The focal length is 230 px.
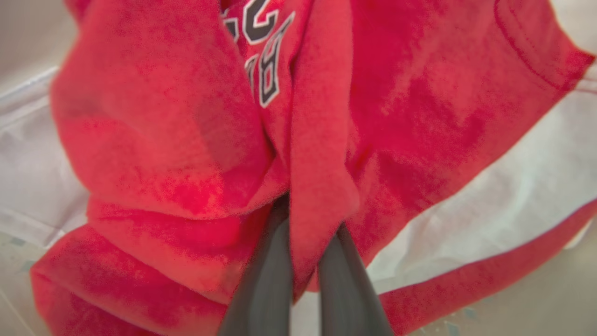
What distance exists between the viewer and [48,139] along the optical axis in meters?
0.090

